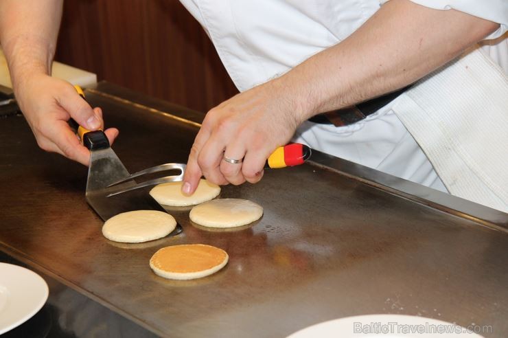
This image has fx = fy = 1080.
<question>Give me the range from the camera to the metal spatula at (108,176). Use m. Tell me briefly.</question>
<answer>Maybe 1.29 metres.</answer>
